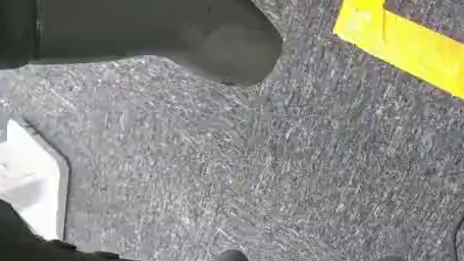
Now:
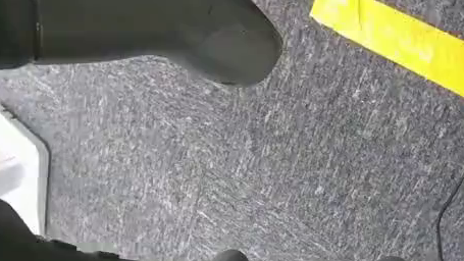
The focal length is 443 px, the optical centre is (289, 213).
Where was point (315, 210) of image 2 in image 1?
[336, 228]
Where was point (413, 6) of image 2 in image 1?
[439, 22]
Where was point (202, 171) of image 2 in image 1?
[221, 188]
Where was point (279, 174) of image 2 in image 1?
[300, 191]
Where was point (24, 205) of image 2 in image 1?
[43, 221]
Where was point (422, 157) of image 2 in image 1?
[448, 175]
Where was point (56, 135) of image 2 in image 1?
[77, 150]
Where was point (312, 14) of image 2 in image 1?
[335, 31]
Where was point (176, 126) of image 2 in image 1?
[196, 143]
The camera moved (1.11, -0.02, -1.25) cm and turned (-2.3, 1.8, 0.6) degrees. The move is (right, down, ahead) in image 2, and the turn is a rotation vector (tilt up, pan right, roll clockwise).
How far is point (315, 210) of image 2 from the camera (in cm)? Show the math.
In image 1: (336, 228)
Lens distortion: small
With the camera's turn undone = (336, 228) rotated by (2.3, -1.8, -0.6) degrees = (322, 210)
Disparity in x = 322 - 315 = 7 px, too small to triangulate
Estimated depth ~ 74.4 cm
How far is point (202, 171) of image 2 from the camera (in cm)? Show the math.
In image 1: (221, 188)
Lens distortion: small
With the camera's turn undone = (221, 188) rotated by (2.3, -1.8, -0.6) degrees = (206, 171)
Disparity in x = 206 - 202 = 4 px, too small to triangulate
Estimated depth ~ 86.1 cm
